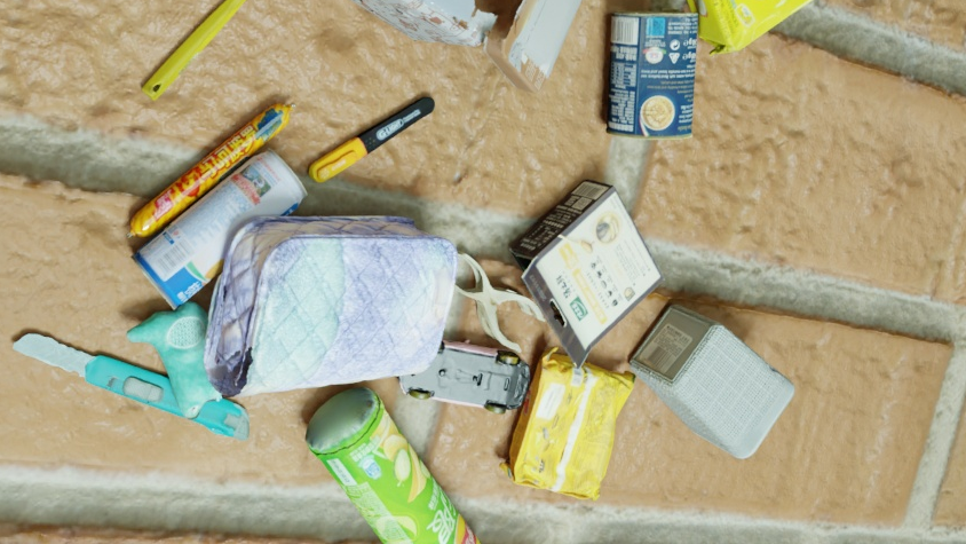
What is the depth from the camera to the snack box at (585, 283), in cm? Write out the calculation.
Edges: (542, 316), (638, 230)
Actual size parallel to the image plane ≈ 11.5 cm
Apparent size = √((638 - 542)² + (316 - 230)²) = 129 px
Focal length ≈ 1050 px
Distance = focal length · actual size / apparent size = 1050 · 11.5 / 129 = 93.6 cm
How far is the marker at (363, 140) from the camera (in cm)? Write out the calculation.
Edges: (310, 176), (434, 101)
Actual size parallel to the image plane ≈ 12.0 cm
Apparent size = √((434 - 310)² + (176 - 101)²) = 145 px
Distance = focal length · actual size / apparent size = 1050 · 12.0 / 145 = 86.9 cm
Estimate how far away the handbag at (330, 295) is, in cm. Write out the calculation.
Edges: (210, 302), (452, 302)
Actual size parallel to the image plane ≈ 19.0 cm
Apparent size = 452 - 210 = 242 px
Distance = focal length · actual size / apparent size = 1050 · 19.0 / 242 = 82.4 cm
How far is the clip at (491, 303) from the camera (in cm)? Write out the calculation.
Edges: (458, 259), (543, 321)
Actual size parallel to the image plane ≈ 9.2 cm
Apparent size = √((543 - 458)² + (321 - 259)²) = 105 px
Distance = focal length · actual size / apparent size = 1050 · 9.2 / 105 = 92.0 cm
